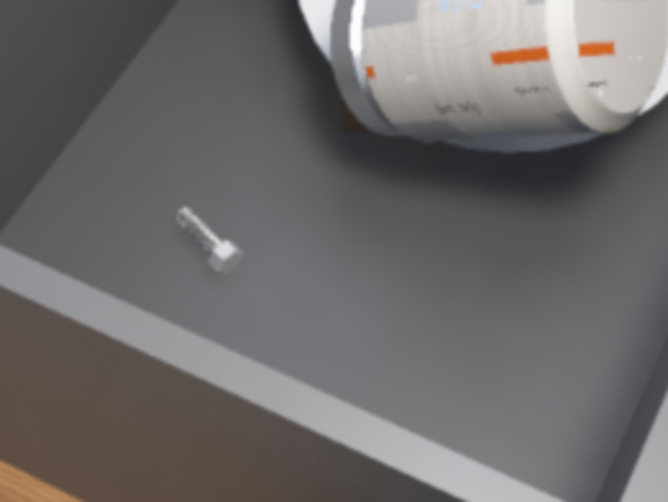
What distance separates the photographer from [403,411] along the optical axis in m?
0.472

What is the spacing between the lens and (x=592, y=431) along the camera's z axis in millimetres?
466

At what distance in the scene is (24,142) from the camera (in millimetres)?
512

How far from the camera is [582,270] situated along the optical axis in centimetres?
50.9

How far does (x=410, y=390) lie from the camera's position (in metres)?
0.477

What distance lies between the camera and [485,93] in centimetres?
39.7

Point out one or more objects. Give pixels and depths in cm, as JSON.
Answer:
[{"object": "jar", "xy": [505, 29], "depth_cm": 38.1}]

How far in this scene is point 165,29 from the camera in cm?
58.6
